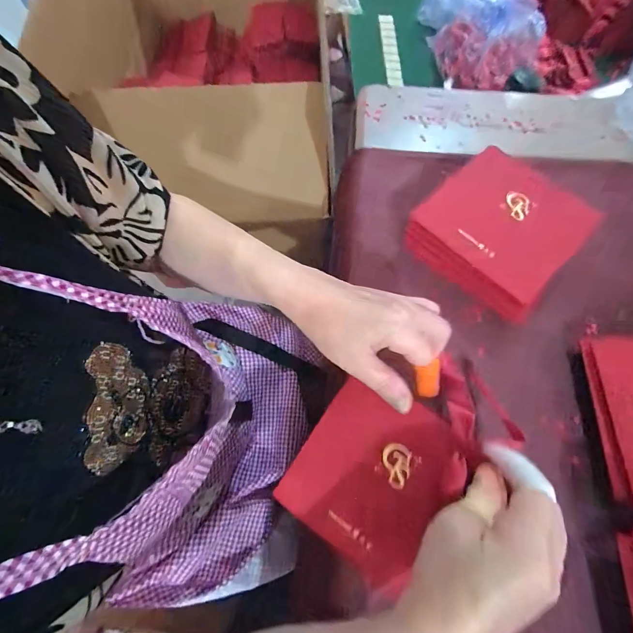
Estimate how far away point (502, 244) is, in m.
0.319
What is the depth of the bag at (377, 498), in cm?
27.1
